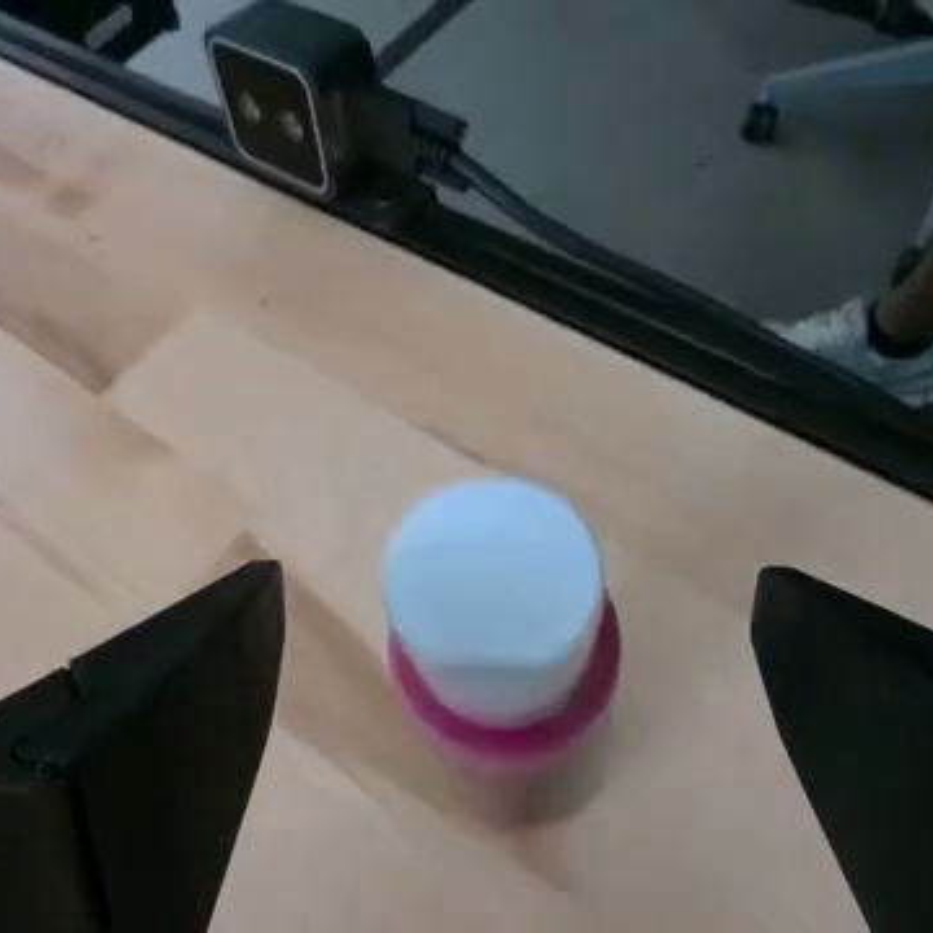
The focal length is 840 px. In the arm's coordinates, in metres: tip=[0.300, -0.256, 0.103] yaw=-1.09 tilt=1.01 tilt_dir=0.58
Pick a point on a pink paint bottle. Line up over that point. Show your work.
Pink paint bottle: pixel (504, 649)
Going straight down, the gripper lands at: (526, 619)
Gap right in the image: about -0.001 m
Gap up in the image: about -0.007 m
Image right, in the arm's axes = (cos(yaw), sin(yaw)) = (cos(-1.09), sin(-1.09)) = (0.462, -0.887)
Image up, in the arm's axes = (-sin(yaw), cos(yaw)) = (0.887, 0.462)
Move = gap right * image right + gap up * image up = -0.001 * (0.462, -0.887) + (-0.007) * (0.887, 0.462) = (-0.007, -0.002) m
New position = tip + move = (0.300, -0.256) + (-0.007, -0.002) = (0.293, -0.258) m
Distance to move = sqrt((-0.007)^2 + (-0.002)^2) = 0.007 m
Lined up before moving (within 0.02 m)? 0.007 < 0.02, so yes
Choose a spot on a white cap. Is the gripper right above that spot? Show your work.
White cap: pixel (491, 548)
Going straight down, the gripper lands at: (526, 619)
Gap right in the image: about -0.003 m
Gap up in the image: about 0.005 m
Image right, in the arm's axes = (cos(yaw), sin(yaw)) = (cos(-1.09), sin(-1.09)) = (0.462, -0.887)
Image up, in the arm's axes = (-sin(yaw), cos(yaw)) = (0.887, 0.462)
Move = gap right * image right + gap up * image up = -0.003 * (0.462, -0.887) + 0.005 * (0.887, 0.462) = (0.003, 0.005) m
New position = tip + move = (0.300, -0.256) + (0.003, 0.005) = (0.303, -0.251) m
Distance to move = sqrt(0.003^2 + 0.005^2) = 0.006 m
Lined up (within 0.02 m)? 0.006 < 0.02, so yes
